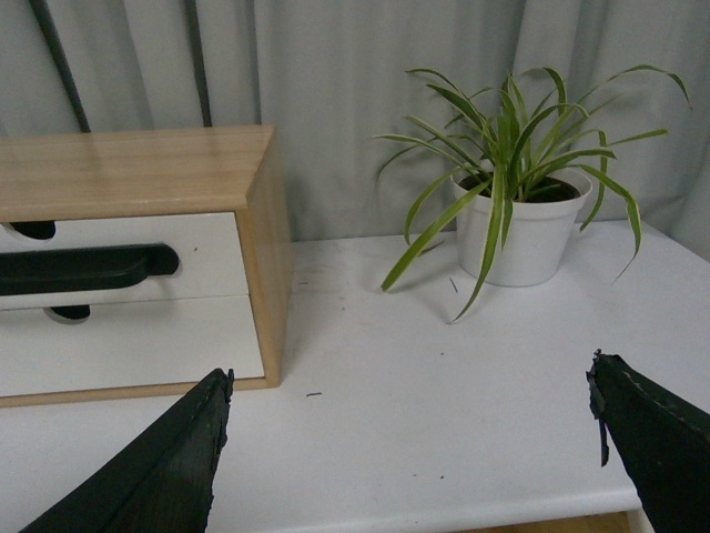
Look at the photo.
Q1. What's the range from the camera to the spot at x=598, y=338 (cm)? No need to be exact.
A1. 51cm

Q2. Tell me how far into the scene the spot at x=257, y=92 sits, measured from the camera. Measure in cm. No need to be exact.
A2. 58cm

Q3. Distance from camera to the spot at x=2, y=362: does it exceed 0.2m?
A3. yes

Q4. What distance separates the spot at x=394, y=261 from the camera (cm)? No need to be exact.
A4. 67cm

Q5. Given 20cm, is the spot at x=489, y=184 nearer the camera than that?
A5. no

